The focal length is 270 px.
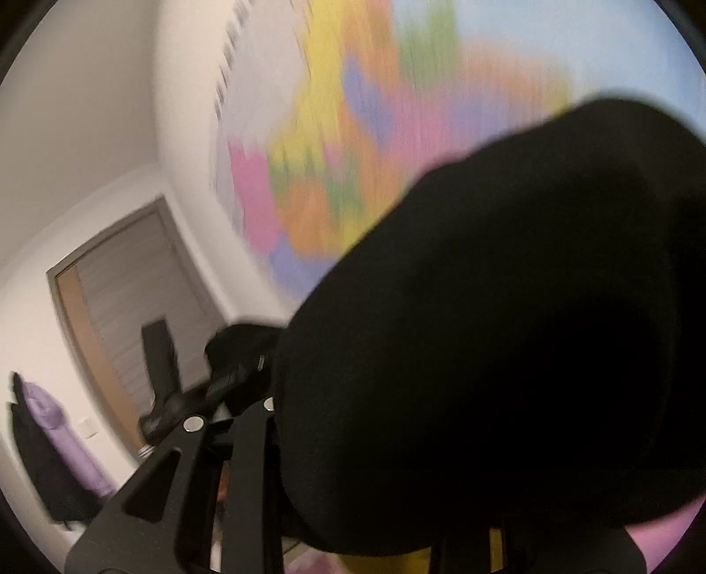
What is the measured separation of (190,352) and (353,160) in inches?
47.14

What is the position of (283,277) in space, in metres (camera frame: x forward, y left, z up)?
(0.543, 0.145, 0.022)

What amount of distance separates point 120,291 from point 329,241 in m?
1.358

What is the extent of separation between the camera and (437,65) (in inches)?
5.35

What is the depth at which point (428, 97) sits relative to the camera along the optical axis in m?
0.158

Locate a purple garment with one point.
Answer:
[58, 433]

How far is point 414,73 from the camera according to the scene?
5.96 inches

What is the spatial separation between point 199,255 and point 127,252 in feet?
1.514

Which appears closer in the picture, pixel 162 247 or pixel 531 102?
pixel 531 102

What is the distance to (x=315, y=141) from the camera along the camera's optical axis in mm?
270

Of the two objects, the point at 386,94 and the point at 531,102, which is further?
the point at 386,94

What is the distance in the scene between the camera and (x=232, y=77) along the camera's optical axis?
1.036 ft

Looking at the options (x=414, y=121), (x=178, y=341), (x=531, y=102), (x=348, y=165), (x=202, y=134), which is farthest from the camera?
(x=178, y=341)

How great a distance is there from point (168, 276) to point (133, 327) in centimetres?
33.1

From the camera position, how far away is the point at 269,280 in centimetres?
61.5

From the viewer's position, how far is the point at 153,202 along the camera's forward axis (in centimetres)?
120.3

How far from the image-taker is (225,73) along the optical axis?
12.91 inches

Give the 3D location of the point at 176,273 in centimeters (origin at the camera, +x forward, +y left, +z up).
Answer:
(115.9, 89.1, 7.5)
